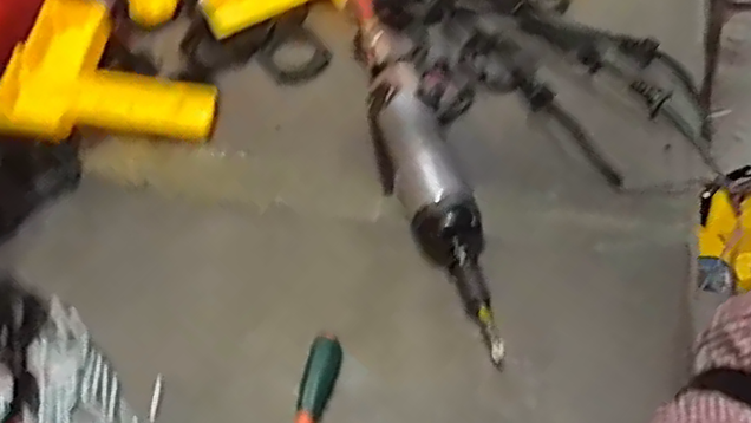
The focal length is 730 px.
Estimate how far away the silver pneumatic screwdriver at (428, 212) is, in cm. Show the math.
Edge pixels: (369, 67), (502, 344)
Real size across the view: about 19.0 cm
Size in pixels = sqrt((502 - 369)^2 + (344 - 67)^2) = 307 px
Depth = focal length * real size / size in pixels = 730 * 19.0 / 307 = 45.2 cm
